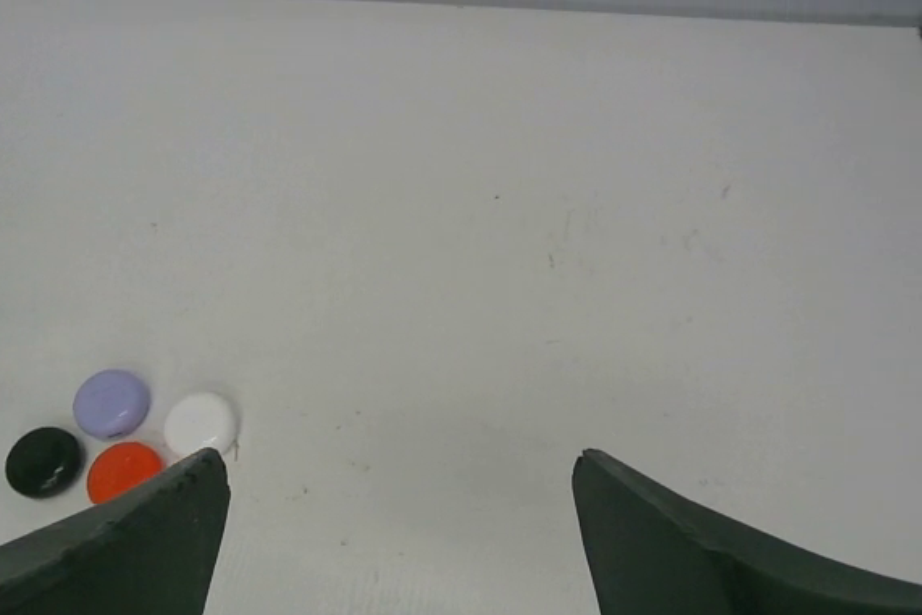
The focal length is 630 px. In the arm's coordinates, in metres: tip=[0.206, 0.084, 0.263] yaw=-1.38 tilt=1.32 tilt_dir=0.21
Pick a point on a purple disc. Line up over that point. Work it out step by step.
Purple disc: pixel (112, 399)
Going straight down, the gripper lands at: (435, 596)
Gap right in the image: about -0.215 m
Gap up in the image: about 0.124 m
Image right, in the arm's axes = (cos(yaw), sin(yaw)) = (cos(-1.38), sin(-1.38)) = (0.190, -0.982)
Image up, in the arm's axes = (-sin(yaw), cos(yaw)) = (0.982, 0.190)
Move = gap right * image right + gap up * image up = -0.215 * (0.190, -0.982) + 0.124 * (0.982, 0.190) = (0.081, 0.235) m
Goal = tip + move = (0.206, 0.084) + (0.081, 0.235) = (0.287, 0.319) m
Distance to move = sqrt(0.081^2 + 0.235^2) = 0.249 m
Lined up to begin with (within 0.02 m)? 0.249 >= 0.02, so no
